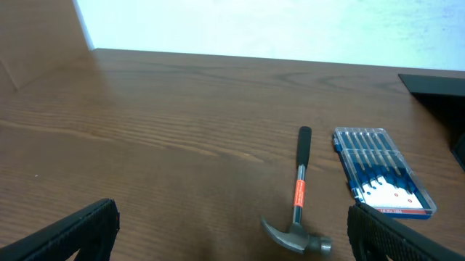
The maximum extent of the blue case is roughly 13.3cm.
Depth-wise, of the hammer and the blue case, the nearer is the hammer.
